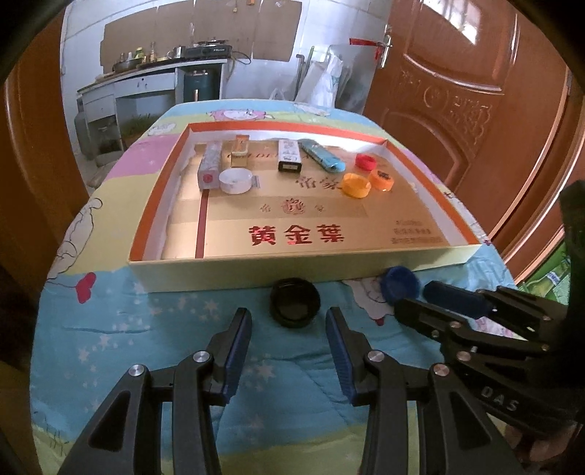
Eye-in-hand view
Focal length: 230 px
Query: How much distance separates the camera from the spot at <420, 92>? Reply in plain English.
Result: It's 54.9 centimetres away.
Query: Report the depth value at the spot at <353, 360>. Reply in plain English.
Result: Depth: 7.7 centimetres.
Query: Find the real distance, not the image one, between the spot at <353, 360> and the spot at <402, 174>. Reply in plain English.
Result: Roughly 29.1 centimetres in a straight line.
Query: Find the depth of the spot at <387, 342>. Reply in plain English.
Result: About 13.1 centimetres from the camera.
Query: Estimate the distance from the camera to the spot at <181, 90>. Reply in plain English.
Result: I'd estimate 114.5 centimetres.
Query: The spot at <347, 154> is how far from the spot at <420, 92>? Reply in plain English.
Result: About 64.2 centimetres, straight-line.
